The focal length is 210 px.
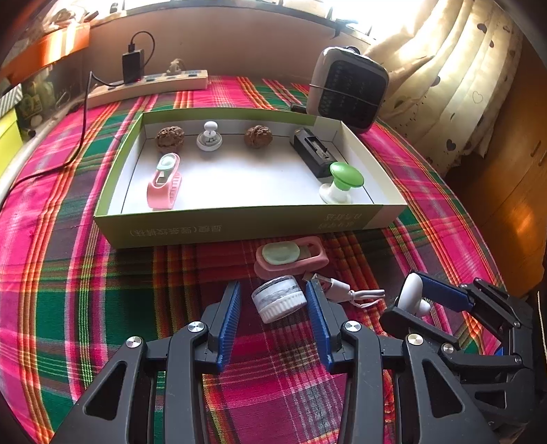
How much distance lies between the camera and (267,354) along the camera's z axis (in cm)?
10.5

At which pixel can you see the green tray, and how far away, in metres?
[238,224], 0.129 metres

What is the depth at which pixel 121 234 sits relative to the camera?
4.22 inches

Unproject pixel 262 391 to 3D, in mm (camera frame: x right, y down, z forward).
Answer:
(-6, 93, 90)

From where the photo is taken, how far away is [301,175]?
0.206 metres

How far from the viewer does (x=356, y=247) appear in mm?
167

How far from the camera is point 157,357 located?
0.059 metres

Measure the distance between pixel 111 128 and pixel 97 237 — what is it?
0.616 ft

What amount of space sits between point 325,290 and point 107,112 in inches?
15.66

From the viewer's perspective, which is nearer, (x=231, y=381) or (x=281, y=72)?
(x=231, y=381)

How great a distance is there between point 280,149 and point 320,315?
7.41 inches

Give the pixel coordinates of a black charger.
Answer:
(133, 66)

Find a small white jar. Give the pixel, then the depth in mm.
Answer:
(279, 299), 102 mm

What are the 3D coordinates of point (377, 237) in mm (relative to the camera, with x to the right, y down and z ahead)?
(96, 13, 181)

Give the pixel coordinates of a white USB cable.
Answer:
[345, 291]

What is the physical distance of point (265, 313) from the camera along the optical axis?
101 mm

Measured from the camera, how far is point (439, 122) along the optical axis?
0.552 meters

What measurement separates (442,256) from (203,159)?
28.2cm

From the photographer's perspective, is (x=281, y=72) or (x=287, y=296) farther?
(x=281, y=72)

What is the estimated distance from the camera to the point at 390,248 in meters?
0.176

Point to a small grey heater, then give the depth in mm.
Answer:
[345, 88], 251 mm
